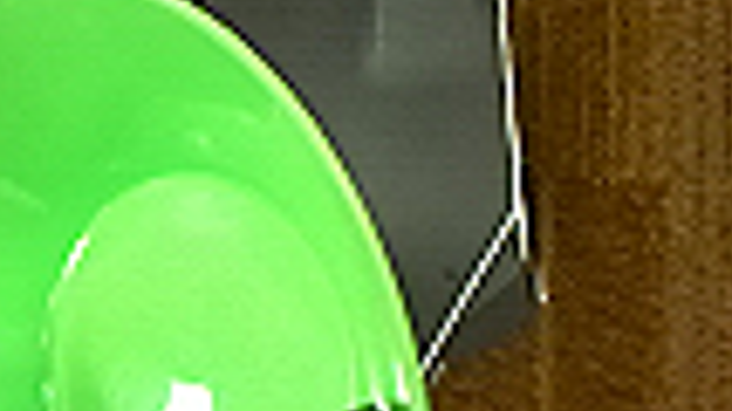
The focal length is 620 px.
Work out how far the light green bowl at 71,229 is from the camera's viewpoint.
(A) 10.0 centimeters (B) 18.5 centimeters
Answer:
B
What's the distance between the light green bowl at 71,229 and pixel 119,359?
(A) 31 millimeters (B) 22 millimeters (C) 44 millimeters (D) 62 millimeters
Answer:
C
